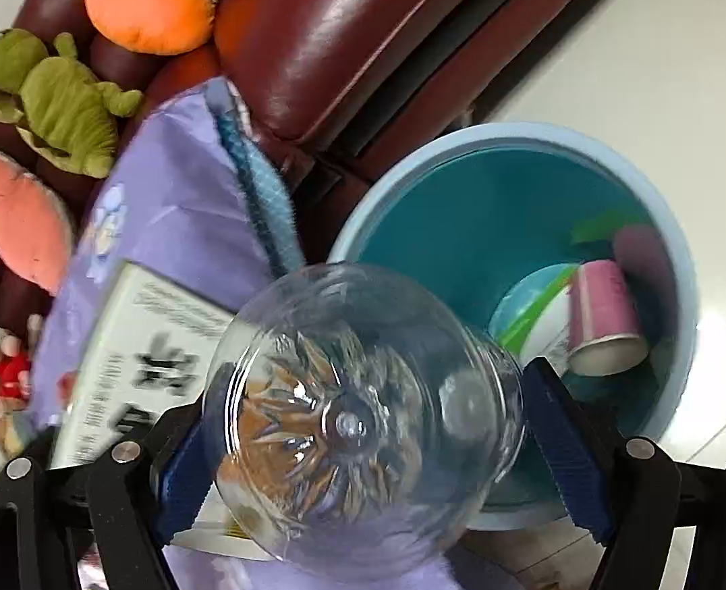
The picture puts pixel <204, 556> at a depth of 233 mm.
Given pixel <129, 211> and pixel <597, 347>, the farther one from the lens is pixel <129, 211>.
Comparing how far pixel <409, 372> and pixel <73, 200> are from the camera, the nearer is pixel <409, 372>.
